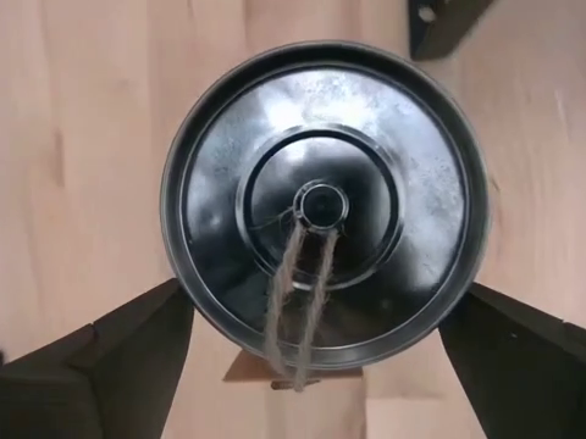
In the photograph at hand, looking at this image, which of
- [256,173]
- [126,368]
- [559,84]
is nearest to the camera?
[126,368]

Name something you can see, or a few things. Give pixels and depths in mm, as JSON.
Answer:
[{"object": "round silvery holder", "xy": [327, 200], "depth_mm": 85}]

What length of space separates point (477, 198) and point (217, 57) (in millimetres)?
140

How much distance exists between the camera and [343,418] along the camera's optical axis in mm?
184

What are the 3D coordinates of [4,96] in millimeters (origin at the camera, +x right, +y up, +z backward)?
(-141, 60, -187)

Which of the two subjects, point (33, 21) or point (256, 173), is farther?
point (33, 21)

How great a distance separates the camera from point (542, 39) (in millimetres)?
171

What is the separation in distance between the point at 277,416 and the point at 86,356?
0.481 ft

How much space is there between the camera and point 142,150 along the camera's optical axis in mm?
184

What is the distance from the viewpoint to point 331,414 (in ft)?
0.604

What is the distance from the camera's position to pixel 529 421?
72mm

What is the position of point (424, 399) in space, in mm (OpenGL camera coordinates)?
(60, -82, -181)

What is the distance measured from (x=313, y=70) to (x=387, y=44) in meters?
0.106

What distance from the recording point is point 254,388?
7.32 inches

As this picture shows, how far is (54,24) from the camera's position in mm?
184

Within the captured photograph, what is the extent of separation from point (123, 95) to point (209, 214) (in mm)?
127

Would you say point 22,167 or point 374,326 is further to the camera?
point 22,167

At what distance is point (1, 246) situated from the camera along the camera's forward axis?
0.191 metres
